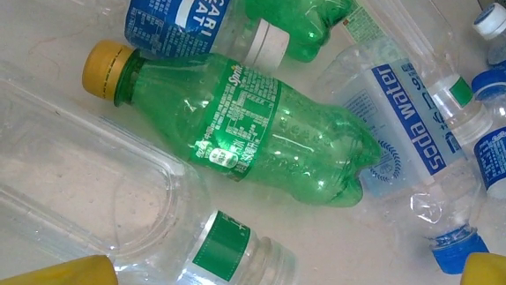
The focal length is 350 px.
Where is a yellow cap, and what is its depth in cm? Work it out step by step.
Location: (104, 71)
Edges: (93, 95), (115, 41)
Span in pixels = sqrt((115 - 93)^2 + (95 - 41)^2) = 58 px
Real span ≈ 2.9 cm
Depth = focal length * real span / span in pixels = 350 * 2.9 / 58 = 17.5 cm
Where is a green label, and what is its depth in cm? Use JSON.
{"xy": [220, 254], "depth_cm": 15.1}
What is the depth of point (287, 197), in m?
0.23
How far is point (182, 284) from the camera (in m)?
0.15
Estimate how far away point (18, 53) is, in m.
0.19
